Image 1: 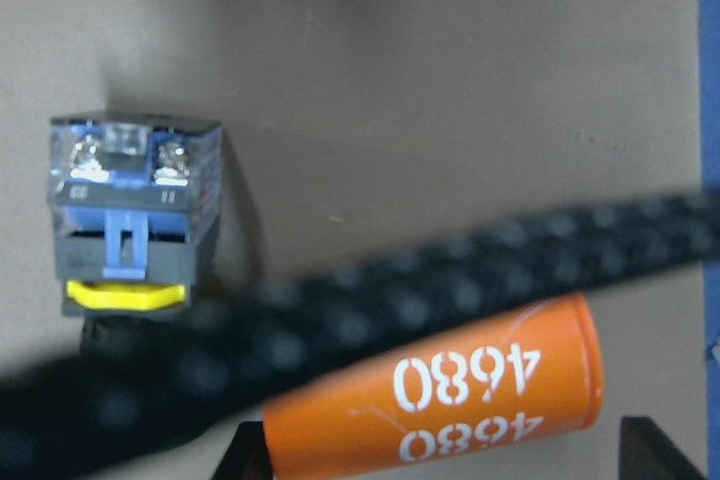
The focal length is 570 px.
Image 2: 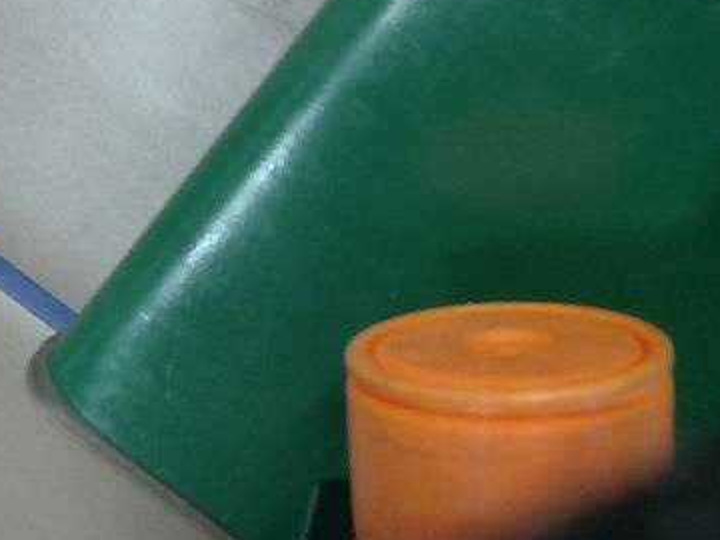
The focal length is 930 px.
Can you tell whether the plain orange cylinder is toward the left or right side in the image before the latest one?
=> right
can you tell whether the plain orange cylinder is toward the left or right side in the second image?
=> right
